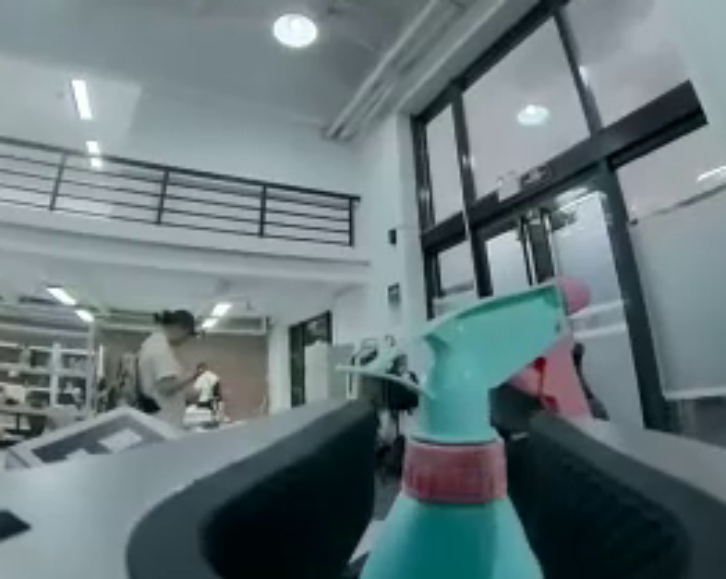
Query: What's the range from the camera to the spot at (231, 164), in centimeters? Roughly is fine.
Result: 454 cm.
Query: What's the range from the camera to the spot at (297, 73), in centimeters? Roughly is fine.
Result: 438 cm.
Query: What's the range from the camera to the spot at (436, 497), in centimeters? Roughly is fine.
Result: 11 cm.
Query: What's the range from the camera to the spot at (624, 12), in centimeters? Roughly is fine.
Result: 221 cm.
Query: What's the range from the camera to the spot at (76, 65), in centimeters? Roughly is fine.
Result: 383 cm.
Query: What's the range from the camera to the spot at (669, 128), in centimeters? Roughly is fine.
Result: 207 cm.
